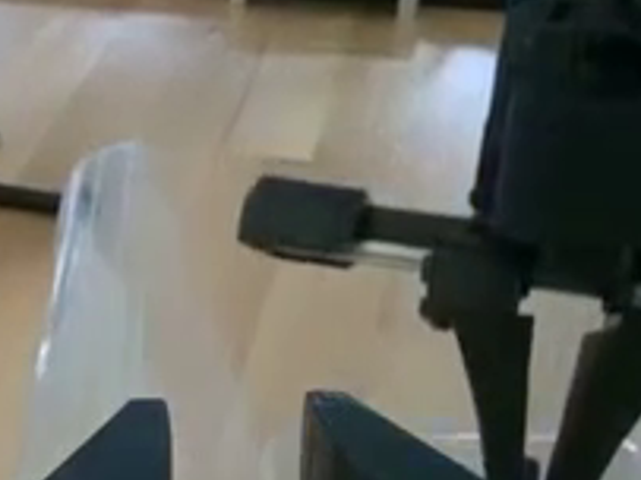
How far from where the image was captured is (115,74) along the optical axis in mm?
608

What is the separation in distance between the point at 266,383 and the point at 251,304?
0.048m

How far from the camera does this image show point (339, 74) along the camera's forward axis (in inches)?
24.38

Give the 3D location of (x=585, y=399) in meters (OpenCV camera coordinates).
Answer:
(0.070, 0.044, 0.297)

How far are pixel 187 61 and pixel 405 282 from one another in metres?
0.236

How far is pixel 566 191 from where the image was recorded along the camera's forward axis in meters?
0.273

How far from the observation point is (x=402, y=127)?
576 millimetres

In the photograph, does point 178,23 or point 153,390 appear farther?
point 178,23

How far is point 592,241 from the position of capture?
27.5 centimetres

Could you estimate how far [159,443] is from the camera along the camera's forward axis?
9.0cm

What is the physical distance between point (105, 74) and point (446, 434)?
324 mm

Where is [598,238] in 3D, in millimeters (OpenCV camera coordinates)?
(67, 0, 274)

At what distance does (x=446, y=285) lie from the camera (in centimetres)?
29.8

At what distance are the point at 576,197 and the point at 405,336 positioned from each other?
0.178 metres

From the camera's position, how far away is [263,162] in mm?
539

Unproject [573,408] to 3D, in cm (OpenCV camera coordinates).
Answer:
(6.8, 4.7, 30.1)

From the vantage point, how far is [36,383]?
39.6 centimetres

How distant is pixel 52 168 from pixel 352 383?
0.684ft

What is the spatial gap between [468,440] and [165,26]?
14.73 inches
